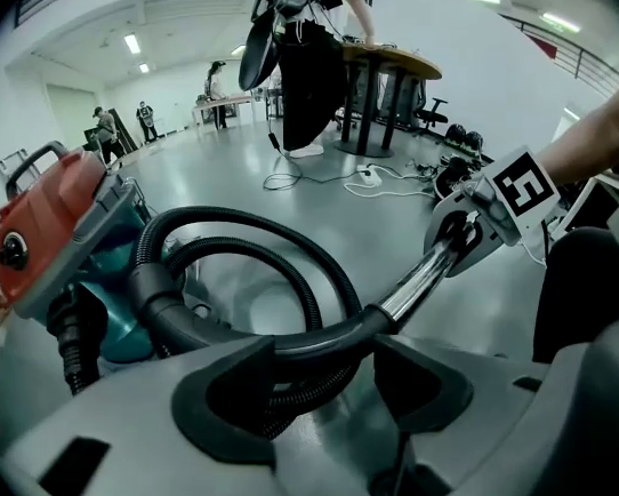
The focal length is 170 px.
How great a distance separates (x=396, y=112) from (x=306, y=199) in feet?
4.37

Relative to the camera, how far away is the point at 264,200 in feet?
2.54

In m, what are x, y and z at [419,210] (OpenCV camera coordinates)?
(0.533, -0.185, 0.737)

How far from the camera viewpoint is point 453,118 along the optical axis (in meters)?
2.03

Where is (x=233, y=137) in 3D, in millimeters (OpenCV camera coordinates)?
(-932, -1330, 1821)

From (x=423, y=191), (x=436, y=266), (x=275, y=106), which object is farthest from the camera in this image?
(x=275, y=106)

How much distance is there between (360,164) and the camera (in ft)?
3.66

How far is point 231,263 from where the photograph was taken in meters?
0.53

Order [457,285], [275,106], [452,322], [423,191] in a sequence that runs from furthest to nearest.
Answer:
[275,106]
[423,191]
[457,285]
[452,322]

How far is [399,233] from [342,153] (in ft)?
3.11

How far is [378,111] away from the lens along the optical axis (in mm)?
2718

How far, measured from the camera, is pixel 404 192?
2.804 feet

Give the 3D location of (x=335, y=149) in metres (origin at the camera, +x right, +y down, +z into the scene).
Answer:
(0.209, -0.844, 1.348)

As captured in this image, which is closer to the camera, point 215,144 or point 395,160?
point 395,160

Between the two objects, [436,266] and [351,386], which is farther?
[351,386]

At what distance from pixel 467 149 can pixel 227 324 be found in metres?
3.75

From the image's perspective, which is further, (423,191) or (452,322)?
(423,191)

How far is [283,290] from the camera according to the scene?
46.5 cm

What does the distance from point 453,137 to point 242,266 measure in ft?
12.08

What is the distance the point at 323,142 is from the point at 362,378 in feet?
5.78

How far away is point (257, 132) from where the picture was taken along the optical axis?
1.95 metres

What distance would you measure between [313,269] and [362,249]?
185 mm

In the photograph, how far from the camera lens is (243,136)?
5.952 ft
